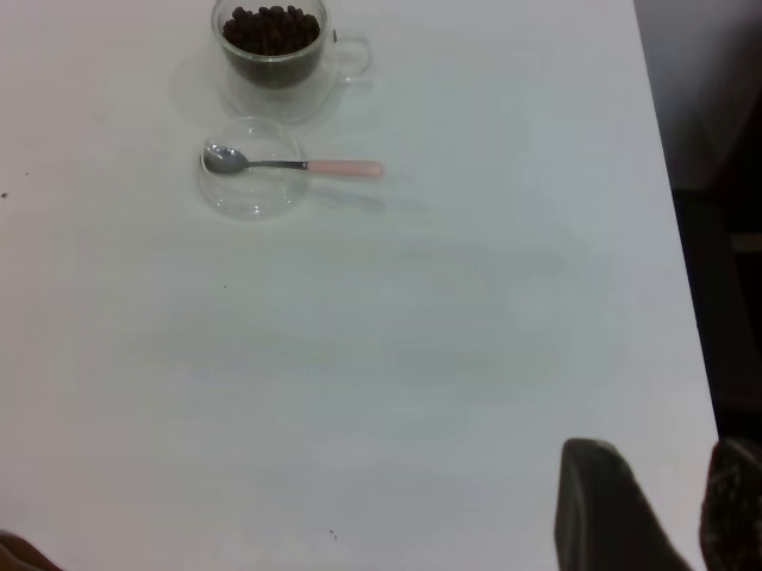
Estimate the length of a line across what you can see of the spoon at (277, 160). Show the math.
Actual size ≈ 13.5 cm
Edges: (204, 159), (380, 163)
Size in pixels = √((380 - 204)² + (163 - 159)²) = 176 px
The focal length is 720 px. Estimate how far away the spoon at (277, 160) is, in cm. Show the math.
Distance = focal length · actual size / size in pixels = 720 · 13.5 / 176 = 55.2 cm
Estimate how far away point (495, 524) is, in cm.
44.5
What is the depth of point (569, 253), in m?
0.537
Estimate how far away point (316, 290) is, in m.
0.511
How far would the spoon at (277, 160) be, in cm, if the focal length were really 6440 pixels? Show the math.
Distance = focal length · actual size / size in pixels = 6440 · 13.5 / 176 = 494.0 cm
